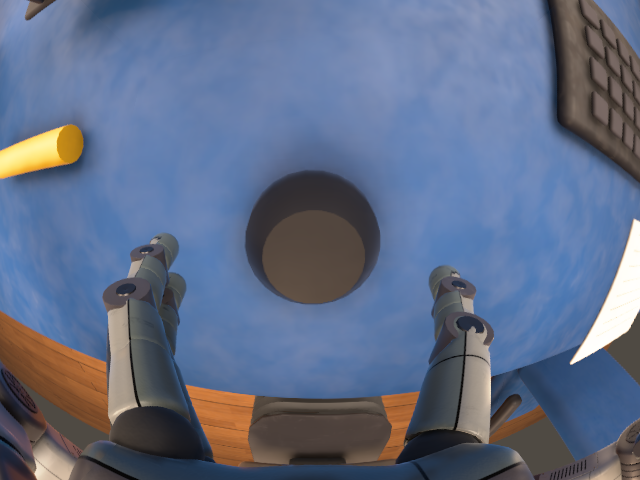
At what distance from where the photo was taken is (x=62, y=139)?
0.128 meters

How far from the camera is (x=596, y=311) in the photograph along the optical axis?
284 mm

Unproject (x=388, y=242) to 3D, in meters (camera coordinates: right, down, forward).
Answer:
(0.056, 0.002, 0.206)

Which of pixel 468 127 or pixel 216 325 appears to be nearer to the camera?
pixel 468 127

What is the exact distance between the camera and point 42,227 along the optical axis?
18.0 cm

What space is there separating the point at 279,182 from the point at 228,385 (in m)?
0.251

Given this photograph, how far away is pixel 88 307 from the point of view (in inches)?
8.65

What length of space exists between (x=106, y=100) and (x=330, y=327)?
0.298 metres

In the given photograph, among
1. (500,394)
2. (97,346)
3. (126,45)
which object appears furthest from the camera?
(500,394)

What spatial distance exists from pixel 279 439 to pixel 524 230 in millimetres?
573

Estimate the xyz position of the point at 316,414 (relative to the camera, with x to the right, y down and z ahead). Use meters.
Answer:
(-0.007, 0.330, 0.409)

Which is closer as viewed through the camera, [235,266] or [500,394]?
[235,266]

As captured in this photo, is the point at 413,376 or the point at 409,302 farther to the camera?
the point at 413,376

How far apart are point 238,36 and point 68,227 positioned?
256 mm

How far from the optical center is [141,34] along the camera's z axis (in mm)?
129

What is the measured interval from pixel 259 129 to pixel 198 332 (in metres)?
0.202

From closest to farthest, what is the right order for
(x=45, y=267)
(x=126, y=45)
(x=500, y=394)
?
(x=126, y=45), (x=45, y=267), (x=500, y=394)

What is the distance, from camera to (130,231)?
0.626ft

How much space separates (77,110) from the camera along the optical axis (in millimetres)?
144

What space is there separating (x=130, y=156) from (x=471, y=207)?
0.976 feet

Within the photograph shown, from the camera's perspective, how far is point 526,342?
0.905 feet

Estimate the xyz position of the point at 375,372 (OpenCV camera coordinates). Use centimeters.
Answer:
(6.3, 15.1, 26.3)

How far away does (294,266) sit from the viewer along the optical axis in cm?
14.9
